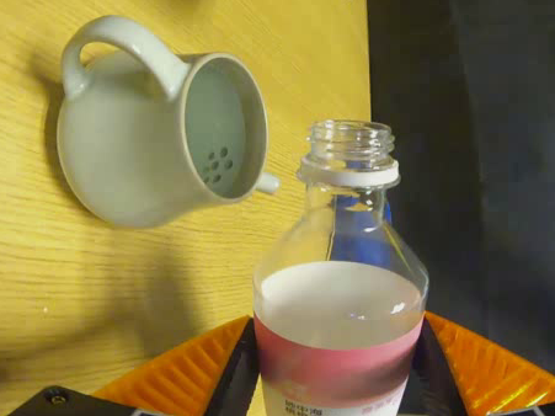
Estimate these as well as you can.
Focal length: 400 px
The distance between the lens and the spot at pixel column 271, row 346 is 0.121 m.
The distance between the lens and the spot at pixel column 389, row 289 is 0.111 m.
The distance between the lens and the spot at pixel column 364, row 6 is 0.607 m.
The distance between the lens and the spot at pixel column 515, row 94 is 0.499 m.
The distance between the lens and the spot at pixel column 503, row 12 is 0.506 m.
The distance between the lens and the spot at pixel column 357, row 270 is 0.112 m.
